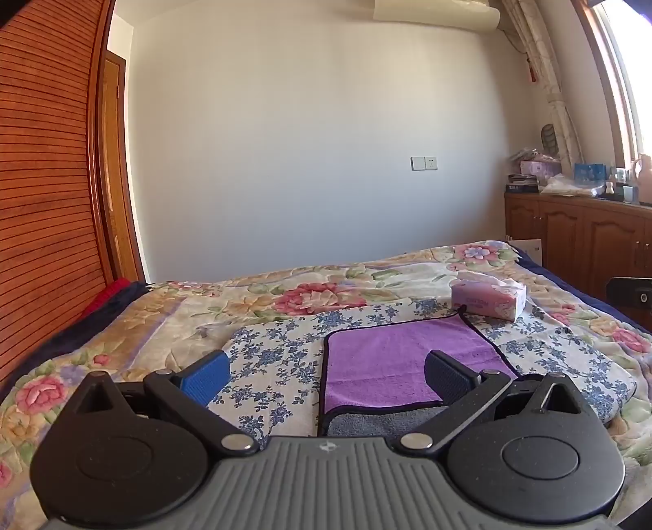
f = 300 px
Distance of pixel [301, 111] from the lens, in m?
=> 1.657 meters
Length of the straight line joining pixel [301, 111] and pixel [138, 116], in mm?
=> 1169 millimeters
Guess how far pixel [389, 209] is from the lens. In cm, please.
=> 183.8 centimeters
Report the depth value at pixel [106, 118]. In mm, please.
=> 1347 millimeters
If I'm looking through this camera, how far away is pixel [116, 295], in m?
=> 0.824 meters
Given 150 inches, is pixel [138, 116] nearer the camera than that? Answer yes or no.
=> Yes
